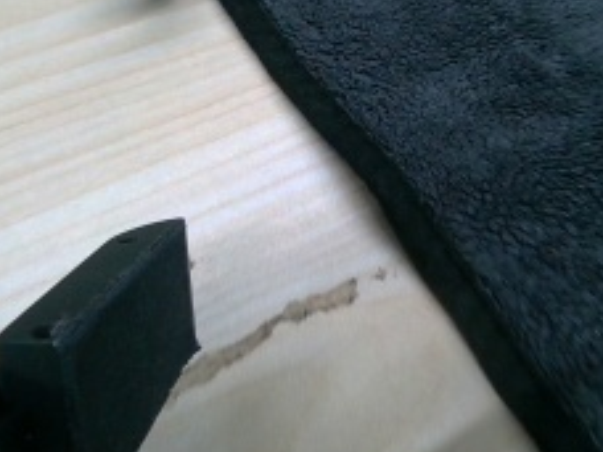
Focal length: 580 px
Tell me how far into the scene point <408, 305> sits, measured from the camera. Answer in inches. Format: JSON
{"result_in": 5.0}

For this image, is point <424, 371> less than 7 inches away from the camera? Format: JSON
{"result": true}

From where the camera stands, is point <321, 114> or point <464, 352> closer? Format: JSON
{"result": "point <464, 352>"}

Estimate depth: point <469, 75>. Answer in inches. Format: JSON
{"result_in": 6.0}

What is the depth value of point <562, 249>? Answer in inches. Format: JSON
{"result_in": 5.1}

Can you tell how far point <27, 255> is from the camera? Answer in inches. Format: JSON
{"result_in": 5.4}

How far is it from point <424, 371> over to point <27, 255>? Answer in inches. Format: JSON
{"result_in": 3.7}

